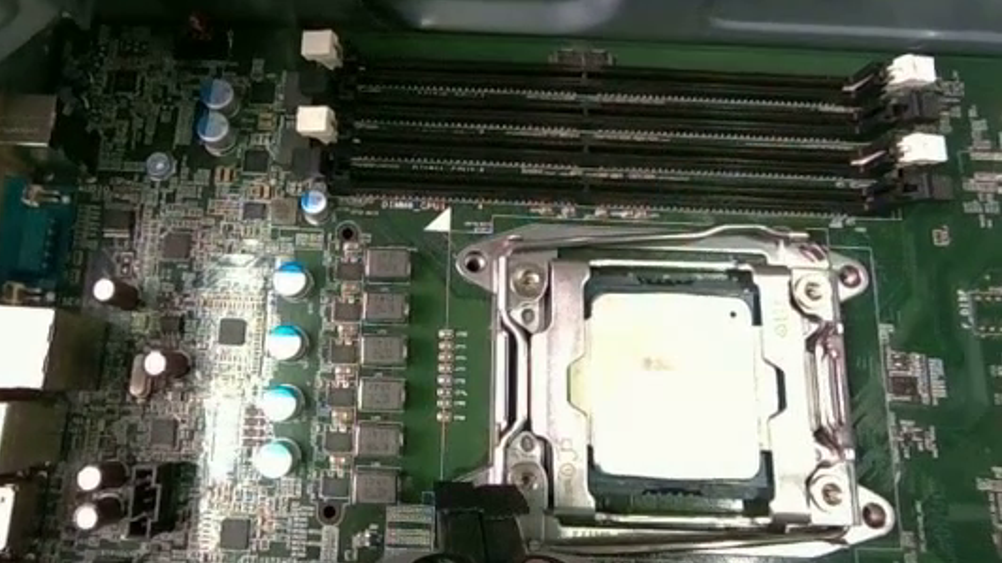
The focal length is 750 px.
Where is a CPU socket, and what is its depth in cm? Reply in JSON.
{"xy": [677, 379], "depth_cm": 17.3}
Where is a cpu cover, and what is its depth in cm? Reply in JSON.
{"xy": [535, 386], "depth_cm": 17.4}
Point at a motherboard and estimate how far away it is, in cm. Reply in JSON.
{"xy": [196, 304], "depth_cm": 18.4}
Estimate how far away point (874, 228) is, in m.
0.190
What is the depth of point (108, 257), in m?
0.187
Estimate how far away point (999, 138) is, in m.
0.196
